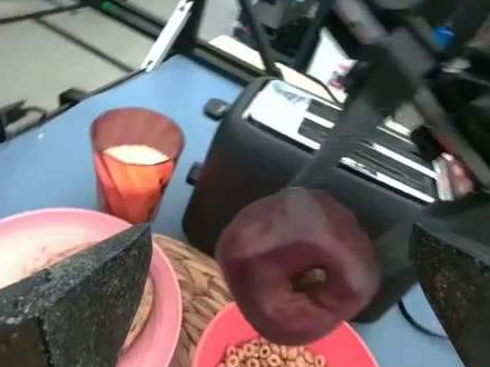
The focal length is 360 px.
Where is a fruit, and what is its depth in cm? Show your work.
Position in the image: (295, 253)
Edges: (256, 201), (338, 324)
Size in pixels = √((338 - 256)² + (324 - 201)²) = 148 px
Real size ≈ 5.6 cm
Depth = focal length × real size / size in pixels = 360 × 5.6 / 148 = 13.6 cm
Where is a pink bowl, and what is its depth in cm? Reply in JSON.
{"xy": [228, 330], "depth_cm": 29.7}
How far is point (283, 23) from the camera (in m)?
2.41
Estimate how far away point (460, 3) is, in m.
0.16
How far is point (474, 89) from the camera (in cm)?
15.2
